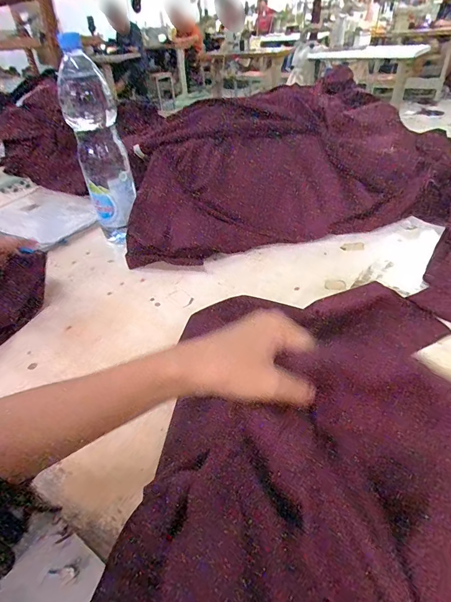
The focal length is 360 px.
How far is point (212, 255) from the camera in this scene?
0.644 meters

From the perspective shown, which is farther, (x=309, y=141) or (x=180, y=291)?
(x=309, y=141)

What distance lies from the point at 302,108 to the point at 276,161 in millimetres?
141

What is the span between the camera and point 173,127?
69.6 centimetres

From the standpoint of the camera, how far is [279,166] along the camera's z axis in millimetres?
684

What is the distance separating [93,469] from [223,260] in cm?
38.8

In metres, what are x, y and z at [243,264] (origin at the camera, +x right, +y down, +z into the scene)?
(0.032, -0.063, 0.623)

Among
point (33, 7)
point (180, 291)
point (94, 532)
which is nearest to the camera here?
point (94, 532)

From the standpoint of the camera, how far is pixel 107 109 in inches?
22.33

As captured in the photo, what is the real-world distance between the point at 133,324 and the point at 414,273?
1.458 ft

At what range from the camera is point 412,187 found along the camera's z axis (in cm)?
69.9

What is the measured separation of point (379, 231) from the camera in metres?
0.685

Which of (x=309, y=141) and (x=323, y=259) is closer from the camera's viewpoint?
(x=323, y=259)

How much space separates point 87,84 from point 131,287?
1.097 feet

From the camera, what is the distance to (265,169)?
0.676 metres

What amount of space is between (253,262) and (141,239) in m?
0.205

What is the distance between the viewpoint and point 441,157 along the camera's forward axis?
2.335ft

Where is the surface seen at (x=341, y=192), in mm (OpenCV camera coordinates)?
(229, -213, 706)

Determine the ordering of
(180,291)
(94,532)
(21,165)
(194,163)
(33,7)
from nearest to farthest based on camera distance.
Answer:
(94,532), (180,291), (194,163), (21,165), (33,7)

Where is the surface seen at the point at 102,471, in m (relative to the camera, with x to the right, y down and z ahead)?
(-0.128, 0.177, 0.374)

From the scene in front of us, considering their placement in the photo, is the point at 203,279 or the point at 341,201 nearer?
the point at 203,279

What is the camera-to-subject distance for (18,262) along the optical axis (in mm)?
580

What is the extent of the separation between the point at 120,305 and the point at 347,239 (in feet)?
1.409
